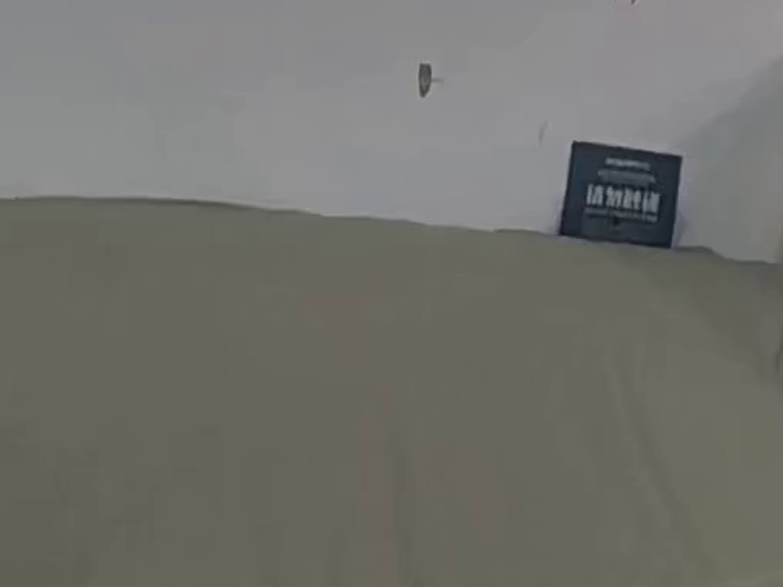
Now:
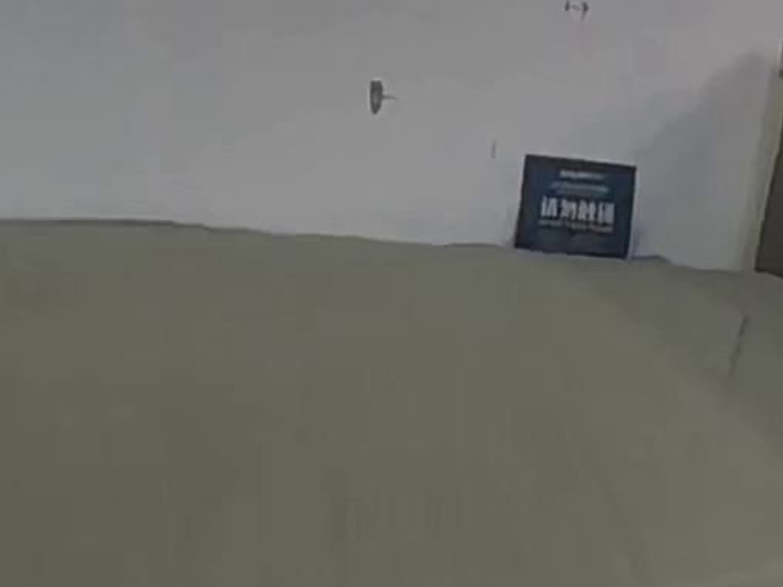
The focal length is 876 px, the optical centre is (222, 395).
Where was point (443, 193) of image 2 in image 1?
[489, 178]
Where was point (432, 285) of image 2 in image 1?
[479, 271]
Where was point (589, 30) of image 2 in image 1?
[637, 18]
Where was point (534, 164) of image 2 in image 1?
[580, 151]
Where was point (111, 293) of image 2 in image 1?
[161, 273]
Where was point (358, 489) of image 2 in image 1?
[415, 473]
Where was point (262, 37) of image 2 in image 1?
[310, 19]
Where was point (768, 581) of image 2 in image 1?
out of view
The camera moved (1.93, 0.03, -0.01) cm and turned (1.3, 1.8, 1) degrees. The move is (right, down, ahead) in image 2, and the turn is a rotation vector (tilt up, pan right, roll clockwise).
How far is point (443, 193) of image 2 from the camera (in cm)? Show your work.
Same point in image 1: (489, 178)
Lens distortion: too large to triangulate
Depth by eye ≈ 117.0 cm
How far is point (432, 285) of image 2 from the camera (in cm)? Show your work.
Same point in image 1: (479, 271)
Lens distortion: too large to triangulate
Depth by eye ≈ 92.7 cm
